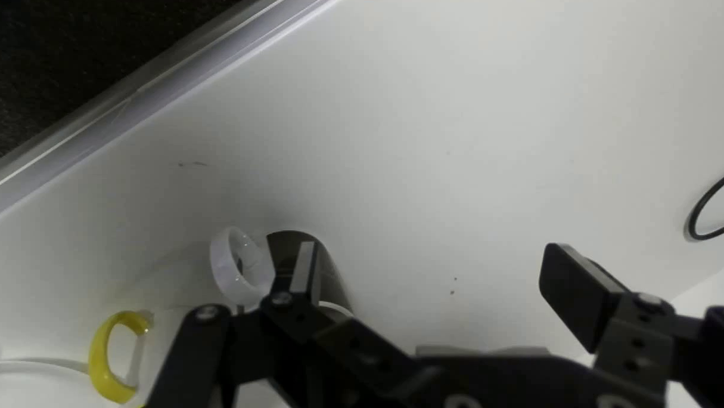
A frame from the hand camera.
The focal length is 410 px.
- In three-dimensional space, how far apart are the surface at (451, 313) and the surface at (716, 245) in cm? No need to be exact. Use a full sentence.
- The surface at (451, 313) and the surface at (716, 245) are 39cm apart.
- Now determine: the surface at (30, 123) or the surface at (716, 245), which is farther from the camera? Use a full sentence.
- Comparing how far the surface at (30, 123) and the surface at (716, 245) are from the camera, the farther is the surface at (30, 123).
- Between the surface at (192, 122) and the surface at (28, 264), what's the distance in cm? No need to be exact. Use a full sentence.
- Taking depth into account, the surface at (192, 122) and the surface at (28, 264) are 17cm apart.
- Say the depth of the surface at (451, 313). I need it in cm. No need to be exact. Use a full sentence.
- Relative to the camera, the surface at (451, 313) sits at a depth of 47cm.
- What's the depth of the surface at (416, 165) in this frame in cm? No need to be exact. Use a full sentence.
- The surface at (416, 165) appears at a camera distance of 36cm.
